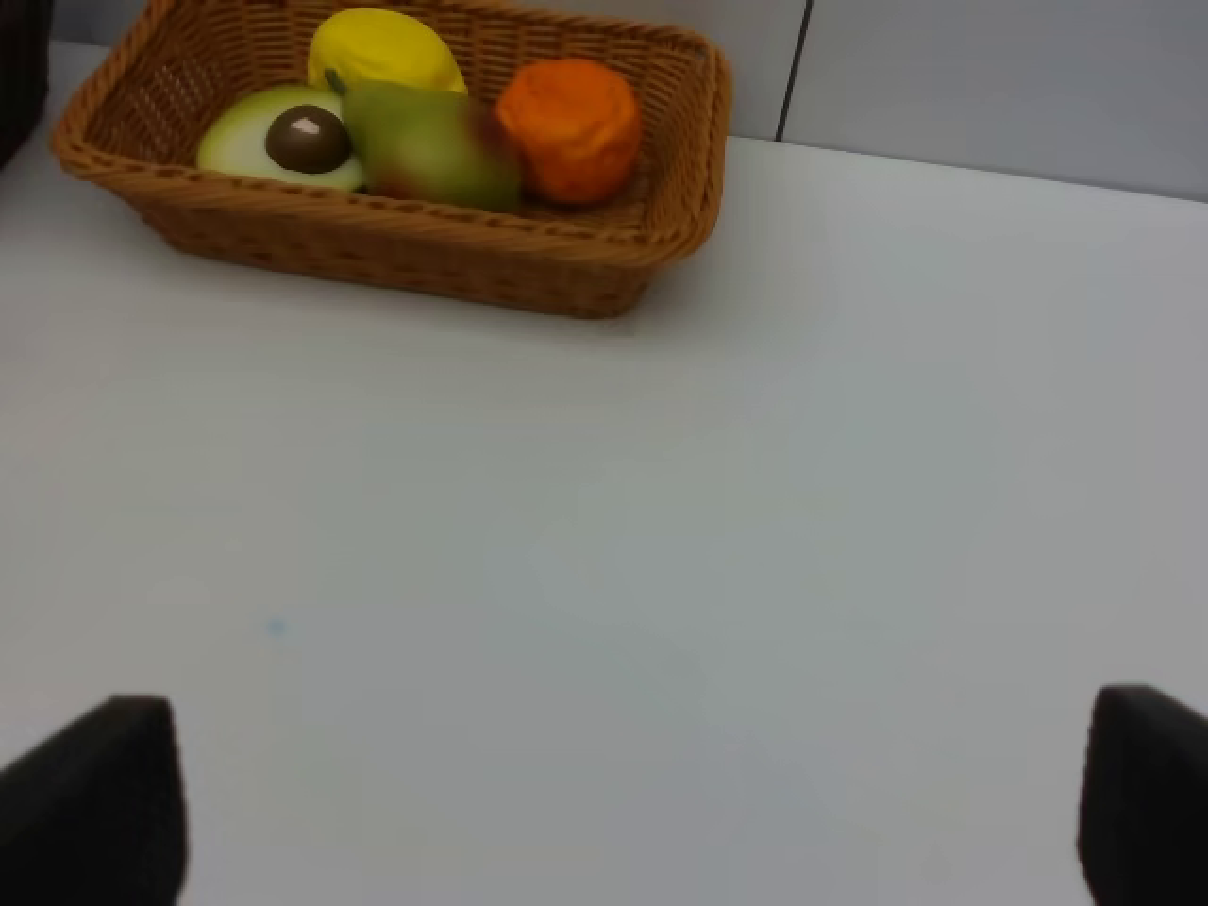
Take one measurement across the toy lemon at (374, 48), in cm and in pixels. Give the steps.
Physical span ≈ 6.7 cm
Edge pixels: (313, 46), (450, 52)
Apparent span = sqrt((450 - 313)^2 + (52 - 46)^2) = 137 px
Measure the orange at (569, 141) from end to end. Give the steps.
Physical span ≈ 7.1 cm
Edge pixels: (569, 59), (569, 202)
Apparent span = 202 - 59 = 143 px
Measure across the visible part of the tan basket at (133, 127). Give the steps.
Physical span ≈ 29.6 cm
Edge pixels: (76, 95), (721, 185)
Apparent span = sqrt((721 - 76)^2 + (185 - 95)^2) = 651 px
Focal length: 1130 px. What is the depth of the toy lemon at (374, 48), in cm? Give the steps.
Distance = focal length * physical span / apparent span = 1130 * 6.7 / 137 = 55.3 cm
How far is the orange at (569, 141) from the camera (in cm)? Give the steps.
Distance = focal length * physical span / apparent span = 1130 * 7.1 / 143 = 56.1 cm
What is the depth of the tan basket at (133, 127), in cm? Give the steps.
Distance = focal length * physical span / apparent span = 1130 * 29.6 / 651 = 51.4 cm
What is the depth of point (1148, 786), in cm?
10.7
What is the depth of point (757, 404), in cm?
52.4
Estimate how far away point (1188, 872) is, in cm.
10.0
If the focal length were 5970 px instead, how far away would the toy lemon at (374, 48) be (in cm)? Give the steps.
Distance = focal length * physical span / apparent span = 5970 * 6.7 / 137 = 292.0 cm
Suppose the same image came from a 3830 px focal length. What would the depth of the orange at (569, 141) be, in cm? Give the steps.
Distance = focal length * physical span / apparent span = 3830 * 7.1 / 143 = 190.2 cm
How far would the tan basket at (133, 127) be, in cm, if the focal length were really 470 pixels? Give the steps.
Distance = focal length * physical span / apparent span = 470 * 29.6 / 651 = 21.4 cm
